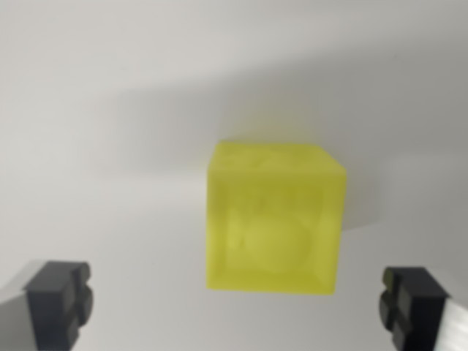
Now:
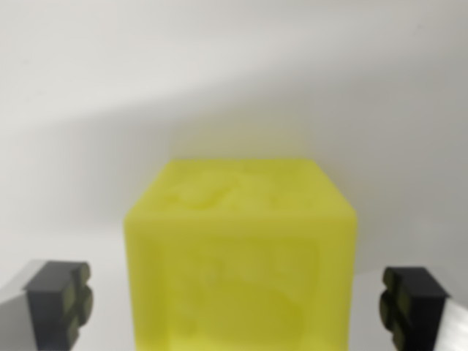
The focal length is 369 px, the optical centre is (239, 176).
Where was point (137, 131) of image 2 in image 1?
[195, 119]
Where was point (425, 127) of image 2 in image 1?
[398, 124]
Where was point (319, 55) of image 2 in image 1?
[325, 71]
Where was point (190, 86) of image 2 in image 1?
[235, 89]
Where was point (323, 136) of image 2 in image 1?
[326, 127]
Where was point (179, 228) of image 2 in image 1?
[237, 176]
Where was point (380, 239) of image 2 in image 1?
[364, 204]
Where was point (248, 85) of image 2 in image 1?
[275, 89]
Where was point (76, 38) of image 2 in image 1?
[159, 52]
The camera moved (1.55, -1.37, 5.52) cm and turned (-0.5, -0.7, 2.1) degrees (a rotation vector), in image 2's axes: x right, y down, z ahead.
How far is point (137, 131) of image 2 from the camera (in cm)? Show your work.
In image 1: (195, 119)
Lens distortion: small
Corrected for the turn = (195, 119) rotated by (0.5, 0.7, -2.1) degrees = (197, 117)
Parallax in x = 197 − 137 = 60 px
Pixels from centre = 197 − 239 = -42 px
Depth = (focal length × move right − pixels from centre × move ahead) / parallax = (369 × 1.55 − (-42) × 5.52) / 60 = (571.95 − (-231.84)) / 60 = 803.79 / 60 = 13.4 cm
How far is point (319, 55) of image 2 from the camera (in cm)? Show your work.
In image 1: (325, 71)
Lens distortion: small
Corrected for the turn = (325, 71) rotated by (0.5, 0.7, -2.1) degrees = (326, 64)
Parallax in y = 64 − 55 = 9 px, too small to triangulate
Depth ≈ 12.5 cm
